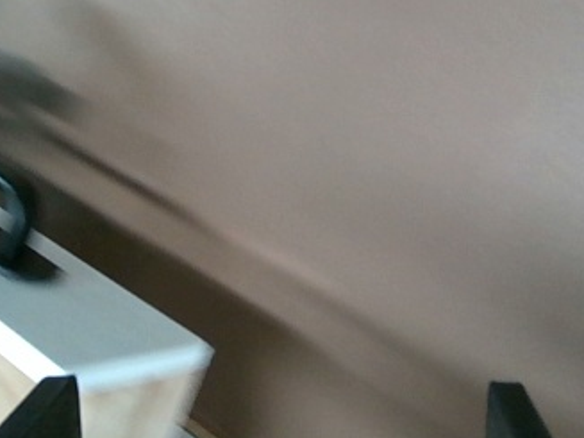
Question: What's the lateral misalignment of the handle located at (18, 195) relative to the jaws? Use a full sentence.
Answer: The lateral offset of the handle located at (18, 195) from the gripper fingertips is 0.128 m left.

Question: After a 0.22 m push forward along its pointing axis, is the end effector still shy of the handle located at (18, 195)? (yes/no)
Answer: No

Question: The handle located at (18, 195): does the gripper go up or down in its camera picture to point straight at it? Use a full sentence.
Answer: In the camera picture, the vertical way to aim at the handle located at (18, 195) is up.

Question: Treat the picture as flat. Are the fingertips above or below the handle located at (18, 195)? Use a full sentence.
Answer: In the picture, the fingertips are below the handle located at (18, 195).

